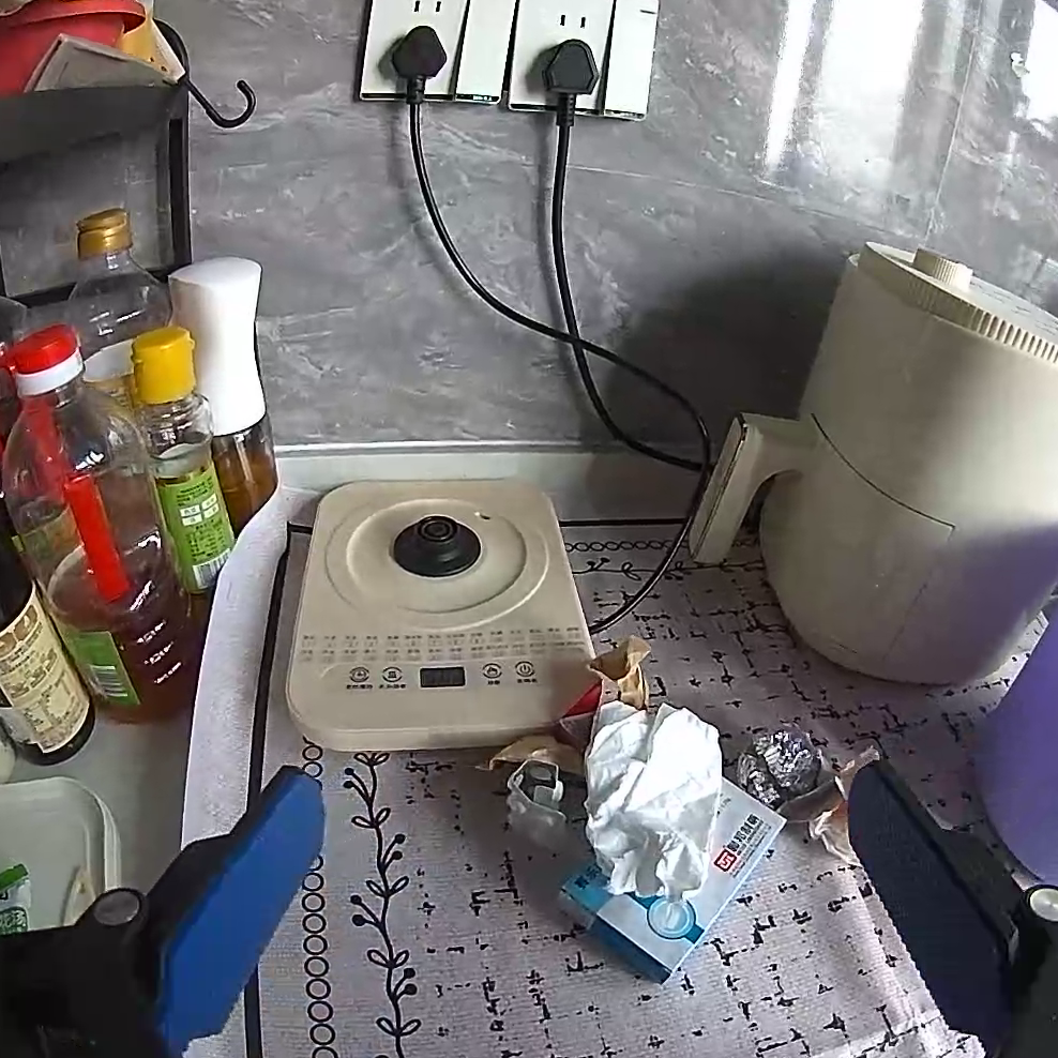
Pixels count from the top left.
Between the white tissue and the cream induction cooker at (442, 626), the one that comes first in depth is the white tissue.
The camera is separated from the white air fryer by 30.2 cm.
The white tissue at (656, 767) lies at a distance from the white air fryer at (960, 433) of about 23.5 cm.
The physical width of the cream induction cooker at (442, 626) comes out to 17.0 cm.
